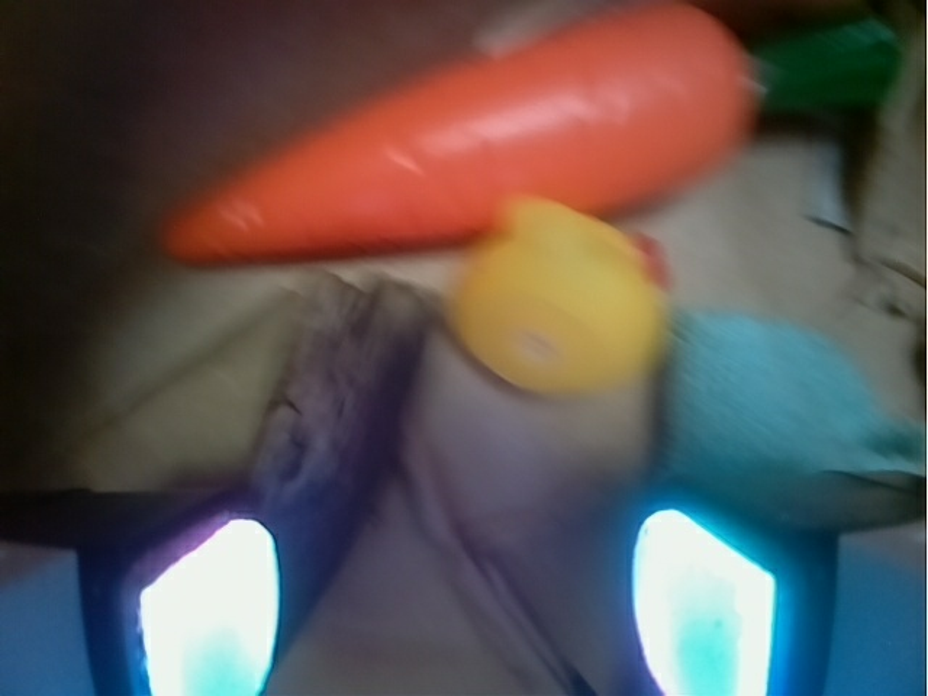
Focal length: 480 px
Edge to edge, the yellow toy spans 1.3 inches.
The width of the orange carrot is 0.9 inches.
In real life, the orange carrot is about 3.7 inches long.
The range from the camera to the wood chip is 3.0 inches.
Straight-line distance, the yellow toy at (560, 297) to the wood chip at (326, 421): 1.6 inches.
